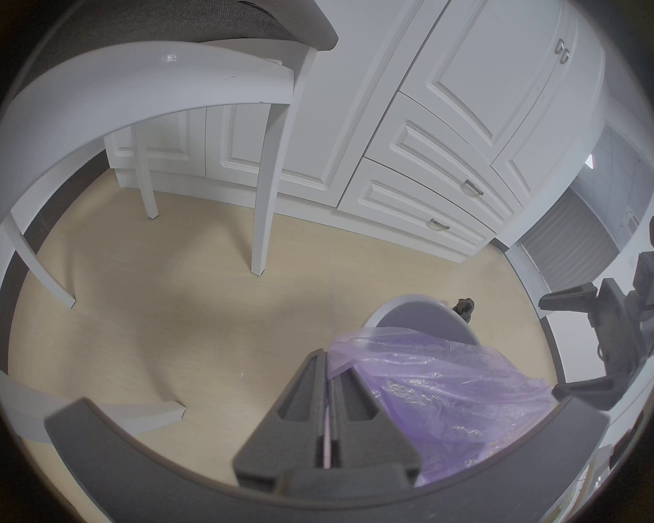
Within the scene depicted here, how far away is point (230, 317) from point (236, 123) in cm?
43.7

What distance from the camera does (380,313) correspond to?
157 mm

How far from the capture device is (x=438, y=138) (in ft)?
1.183

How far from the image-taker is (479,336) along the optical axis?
56.1 cm

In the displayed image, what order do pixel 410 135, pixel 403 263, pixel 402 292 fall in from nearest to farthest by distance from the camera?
pixel 410 135 < pixel 402 292 < pixel 403 263

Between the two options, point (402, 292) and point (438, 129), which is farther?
point (402, 292)

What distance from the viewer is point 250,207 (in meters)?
0.536

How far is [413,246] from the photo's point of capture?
0.719 m

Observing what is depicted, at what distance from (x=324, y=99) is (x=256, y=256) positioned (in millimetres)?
374

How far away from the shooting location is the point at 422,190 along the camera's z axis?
19.40 inches

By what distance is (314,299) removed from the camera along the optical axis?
0.422 meters

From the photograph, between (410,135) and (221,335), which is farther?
(410,135)

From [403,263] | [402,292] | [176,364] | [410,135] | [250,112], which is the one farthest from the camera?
[403,263]

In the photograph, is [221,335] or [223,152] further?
[223,152]

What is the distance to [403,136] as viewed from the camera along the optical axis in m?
0.367

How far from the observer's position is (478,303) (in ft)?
2.296

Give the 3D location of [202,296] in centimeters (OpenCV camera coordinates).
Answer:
(-26.4, 7.4, 32.5)

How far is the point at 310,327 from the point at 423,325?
0.236 m

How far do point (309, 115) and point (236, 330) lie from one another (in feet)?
1.597

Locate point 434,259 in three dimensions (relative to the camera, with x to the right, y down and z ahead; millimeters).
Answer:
(512, -11, 767)

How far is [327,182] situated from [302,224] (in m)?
0.164

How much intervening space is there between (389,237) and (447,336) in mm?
502

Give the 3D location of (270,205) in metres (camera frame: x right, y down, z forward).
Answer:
(-0.090, -0.088, 0.266)
